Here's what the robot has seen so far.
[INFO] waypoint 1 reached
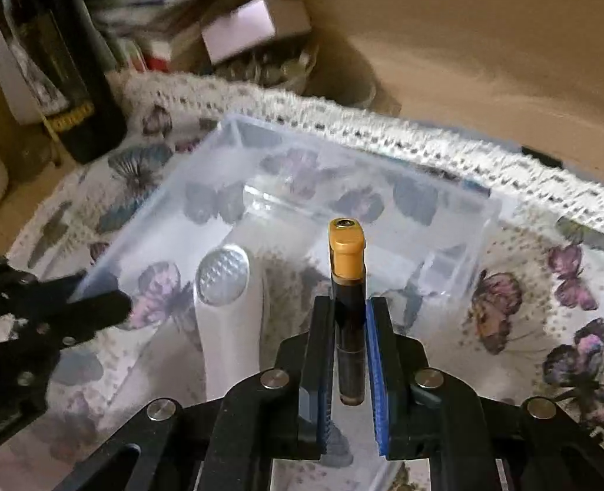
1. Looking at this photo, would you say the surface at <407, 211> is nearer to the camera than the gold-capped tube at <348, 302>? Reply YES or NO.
NO
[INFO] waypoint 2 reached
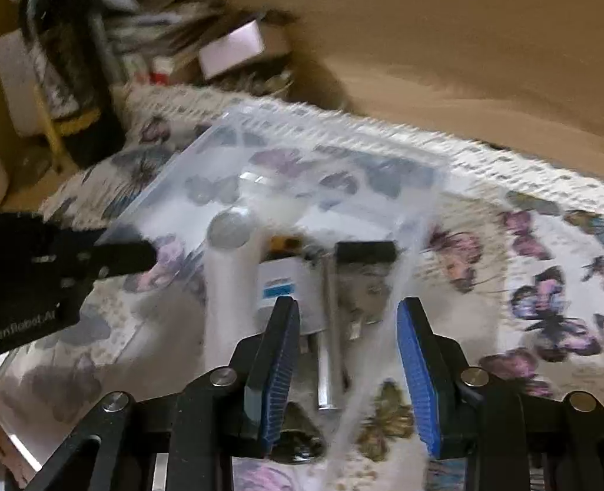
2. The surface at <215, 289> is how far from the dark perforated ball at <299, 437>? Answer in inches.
3.8 inches
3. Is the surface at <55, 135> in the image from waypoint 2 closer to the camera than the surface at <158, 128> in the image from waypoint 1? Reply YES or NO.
NO
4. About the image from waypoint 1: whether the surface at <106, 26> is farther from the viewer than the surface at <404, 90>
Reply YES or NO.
NO
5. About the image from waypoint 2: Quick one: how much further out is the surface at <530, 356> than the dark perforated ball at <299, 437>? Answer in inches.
1.0 inches
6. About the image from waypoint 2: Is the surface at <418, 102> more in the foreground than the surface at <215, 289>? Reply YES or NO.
NO
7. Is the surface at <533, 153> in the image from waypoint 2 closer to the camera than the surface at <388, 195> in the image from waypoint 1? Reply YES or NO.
NO
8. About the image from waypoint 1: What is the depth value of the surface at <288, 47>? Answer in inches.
11.6 inches
